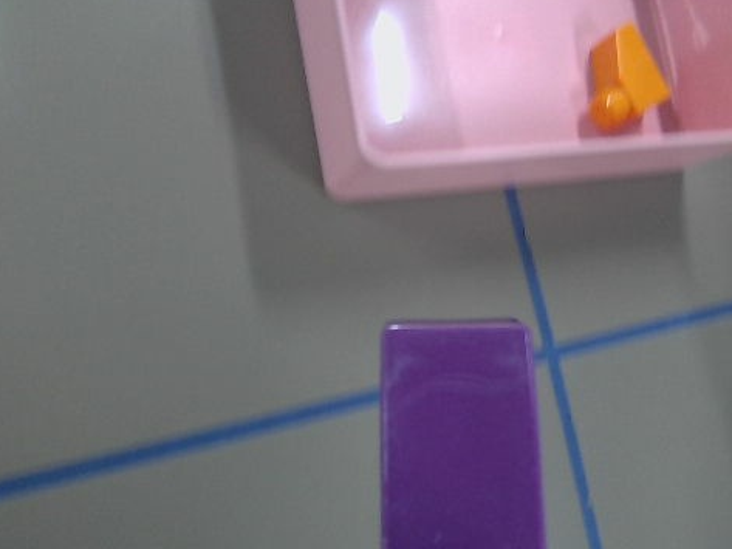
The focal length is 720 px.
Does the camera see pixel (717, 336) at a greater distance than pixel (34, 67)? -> Yes.
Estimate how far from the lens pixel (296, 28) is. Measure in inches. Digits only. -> 19.2
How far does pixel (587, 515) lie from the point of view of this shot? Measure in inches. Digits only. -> 19.1
